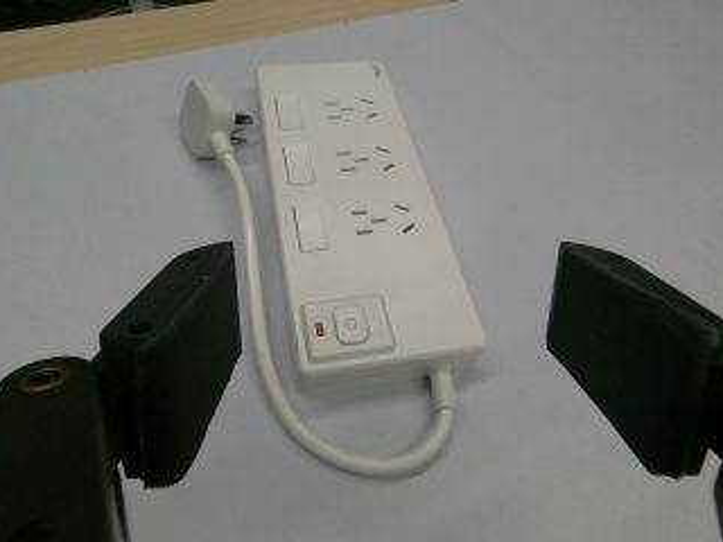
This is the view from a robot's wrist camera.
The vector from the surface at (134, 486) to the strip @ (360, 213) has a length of 16.0 cm.
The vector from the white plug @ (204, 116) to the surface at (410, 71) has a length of 16.6 cm.
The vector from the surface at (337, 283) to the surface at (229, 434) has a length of 8.2 cm.
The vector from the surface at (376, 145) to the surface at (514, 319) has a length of 12.5 cm.
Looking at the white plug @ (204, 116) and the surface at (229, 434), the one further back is the white plug @ (204, 116).
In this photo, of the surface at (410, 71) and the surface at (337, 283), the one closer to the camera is the surface at (337, 283).
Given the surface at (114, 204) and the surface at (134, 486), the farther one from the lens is the surface at (114, 204).
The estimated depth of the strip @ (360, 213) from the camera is 25.6 cm.
